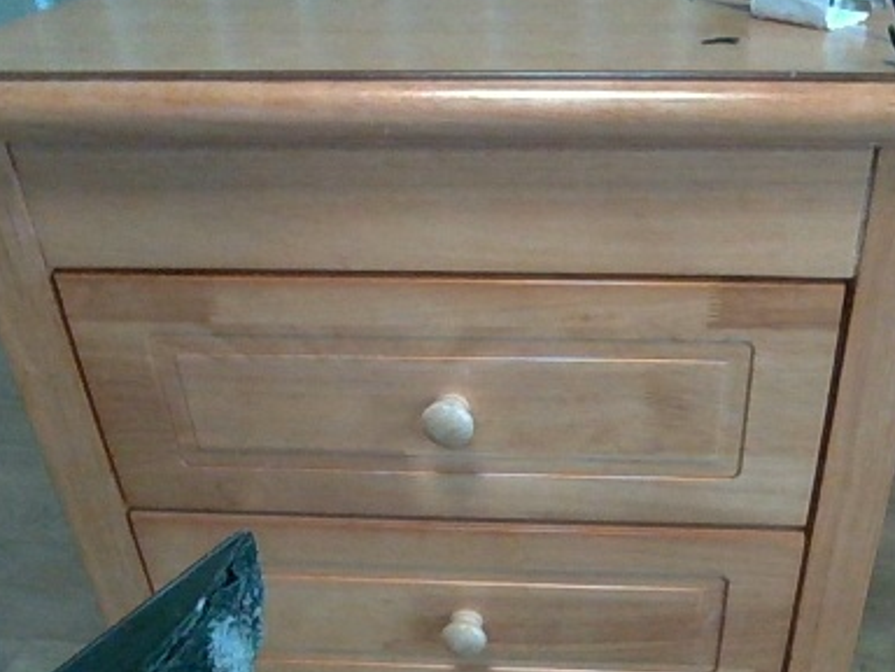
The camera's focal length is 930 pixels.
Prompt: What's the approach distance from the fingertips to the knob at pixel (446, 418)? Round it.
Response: About 29 cm along the axis.

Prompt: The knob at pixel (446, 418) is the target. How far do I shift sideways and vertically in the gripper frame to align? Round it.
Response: Move 6 cm to the left and 18 cm down.

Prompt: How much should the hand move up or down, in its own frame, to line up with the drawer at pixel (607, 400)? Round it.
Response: Go 18 cm down.

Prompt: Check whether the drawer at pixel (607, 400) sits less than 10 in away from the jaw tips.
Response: No.

